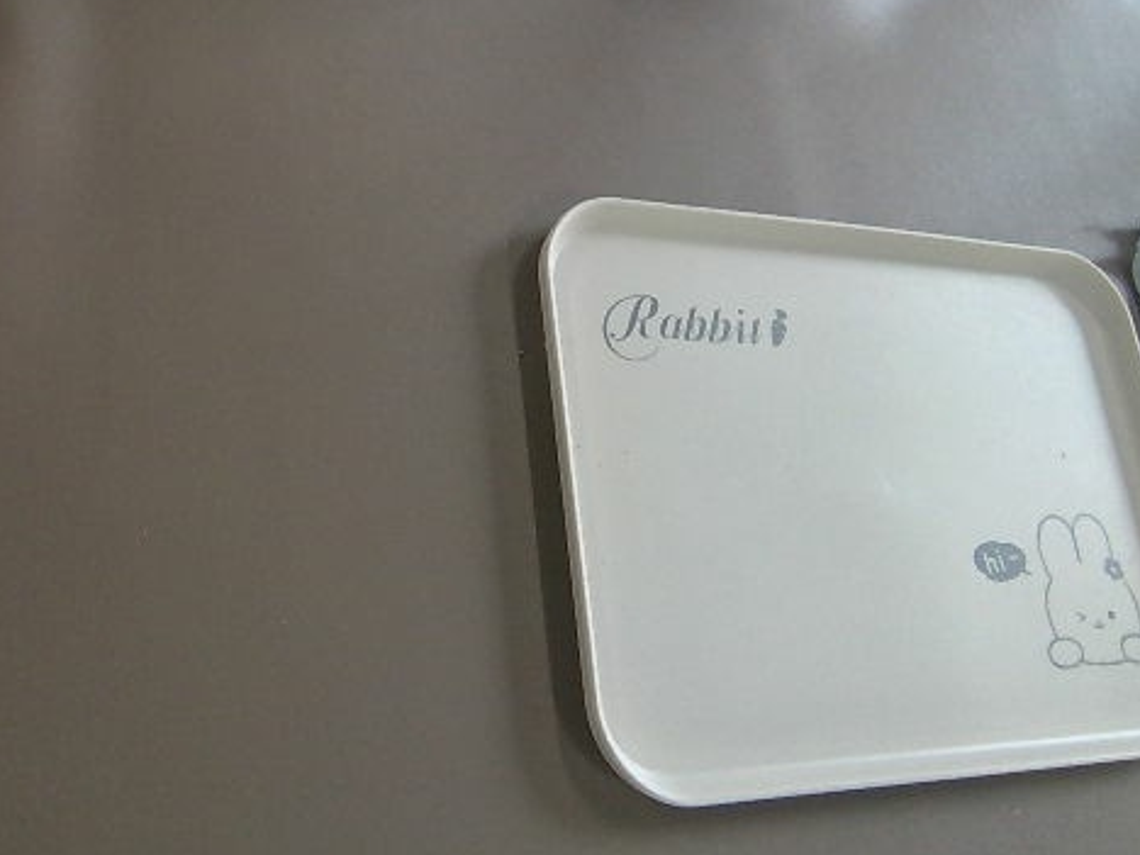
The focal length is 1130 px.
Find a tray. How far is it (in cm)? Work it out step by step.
Position in the image: (875, 490)
Endpoints: (845, 227), (904, 780)
Size in the image = √((904 − 845)² + (780 − 227)²) = 556 px
True size ≈ 22.1 cm
Depth = focal length × true size ÷ size in the image = 1130 × 22.1 ÷ 556 = 44.9 cm
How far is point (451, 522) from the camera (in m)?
0.385
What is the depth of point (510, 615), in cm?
38.1
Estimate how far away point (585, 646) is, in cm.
37.8
